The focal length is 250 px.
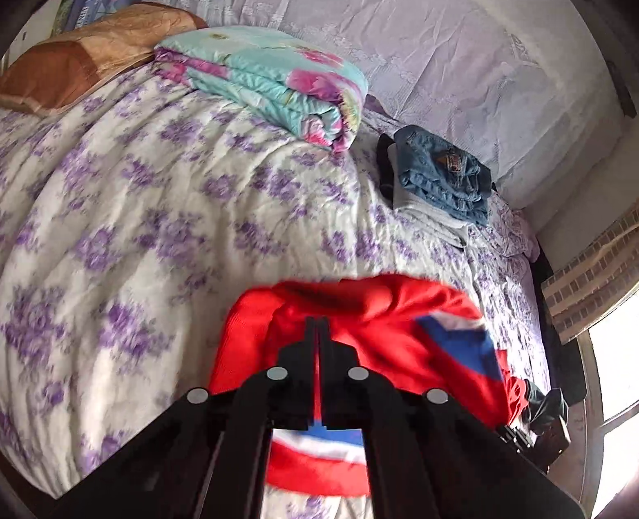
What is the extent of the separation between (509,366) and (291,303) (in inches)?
22.03

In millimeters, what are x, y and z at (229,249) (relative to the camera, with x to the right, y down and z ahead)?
(-83, -9, 223)

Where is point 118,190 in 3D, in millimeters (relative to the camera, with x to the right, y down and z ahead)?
(-194, -68, 179)

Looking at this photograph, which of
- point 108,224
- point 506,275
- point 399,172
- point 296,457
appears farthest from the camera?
point 506,275

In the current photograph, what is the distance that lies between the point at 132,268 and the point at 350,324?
0.19 meters

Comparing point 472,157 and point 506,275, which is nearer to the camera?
point 472,157

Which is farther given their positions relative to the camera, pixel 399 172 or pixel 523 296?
pixel 523 296

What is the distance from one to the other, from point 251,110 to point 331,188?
210mm

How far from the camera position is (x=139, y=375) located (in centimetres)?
12.4

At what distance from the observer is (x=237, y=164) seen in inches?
11.35

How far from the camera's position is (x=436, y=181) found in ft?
1.38

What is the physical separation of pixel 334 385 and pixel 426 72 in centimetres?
85.5

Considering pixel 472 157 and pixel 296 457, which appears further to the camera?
pixel 472 157

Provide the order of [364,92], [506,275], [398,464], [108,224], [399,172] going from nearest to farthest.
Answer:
[398,464] < [108,224] < [399,172] < [364,92] < [506,275]

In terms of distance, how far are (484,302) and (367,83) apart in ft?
2.21

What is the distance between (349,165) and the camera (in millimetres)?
427

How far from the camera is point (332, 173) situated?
377 mm

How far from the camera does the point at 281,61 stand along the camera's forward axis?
1.103ft

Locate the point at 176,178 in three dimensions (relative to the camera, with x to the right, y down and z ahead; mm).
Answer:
(-152, -87, 226)

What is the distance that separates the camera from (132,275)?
0.16 metres

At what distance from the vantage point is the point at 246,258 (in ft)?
0.75

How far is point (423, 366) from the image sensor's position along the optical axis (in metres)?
0.25

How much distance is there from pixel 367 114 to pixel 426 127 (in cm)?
20.7
